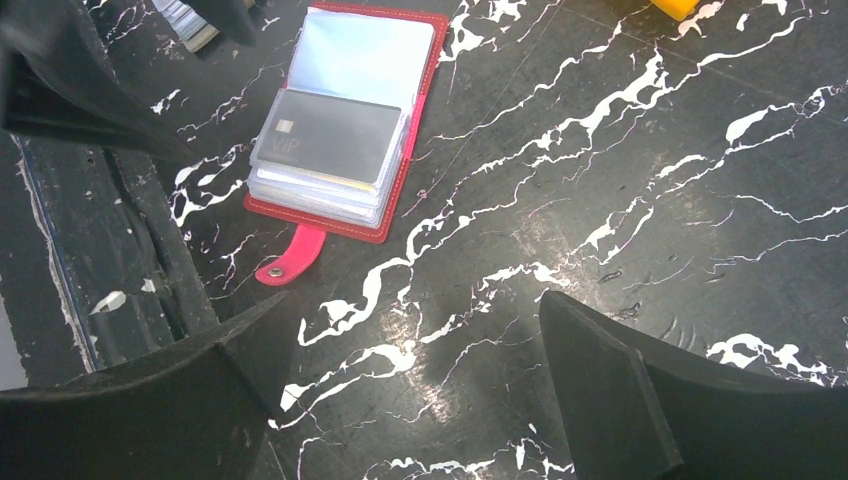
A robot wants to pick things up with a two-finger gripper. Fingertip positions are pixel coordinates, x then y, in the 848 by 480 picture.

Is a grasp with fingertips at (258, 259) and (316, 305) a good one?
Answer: Yes

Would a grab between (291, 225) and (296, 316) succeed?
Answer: Yes

